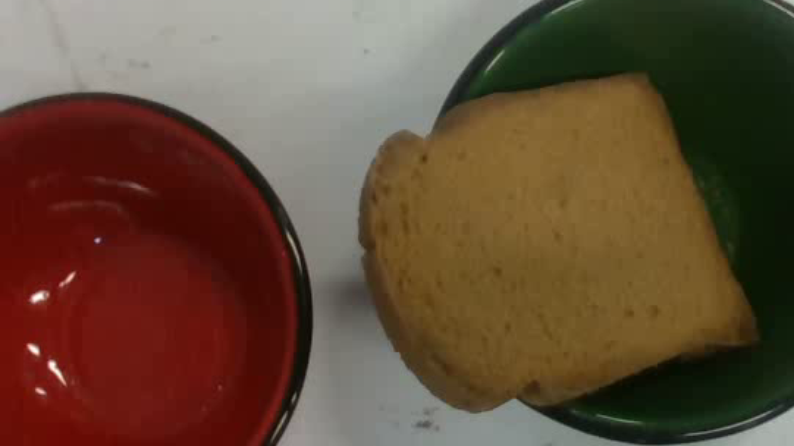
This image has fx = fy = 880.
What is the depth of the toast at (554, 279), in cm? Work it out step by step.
Actual span ≈ 9.8 cm
Opposite edges: (496, 94), (590, 392)
Apparent span = √((590 - 496)² + (392 - 94)²) = 312 px
Depth = focal length · actual span / apparent span = 880 · 9.8 / 312 = 27.6 cm
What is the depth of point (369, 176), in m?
0.268
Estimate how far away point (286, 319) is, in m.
0.297
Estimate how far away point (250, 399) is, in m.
0.331
